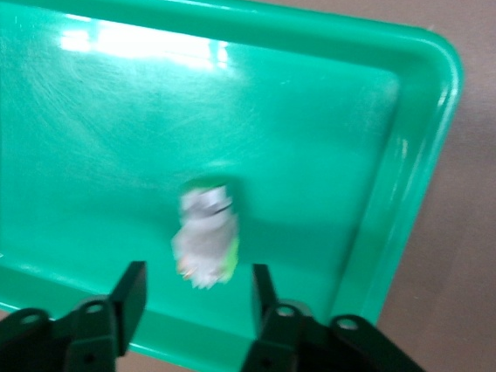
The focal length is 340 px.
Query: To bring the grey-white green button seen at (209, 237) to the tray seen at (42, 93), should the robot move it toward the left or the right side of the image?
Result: left
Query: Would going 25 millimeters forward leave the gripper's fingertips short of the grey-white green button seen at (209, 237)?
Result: yes
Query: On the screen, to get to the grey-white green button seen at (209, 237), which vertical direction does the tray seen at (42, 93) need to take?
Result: down
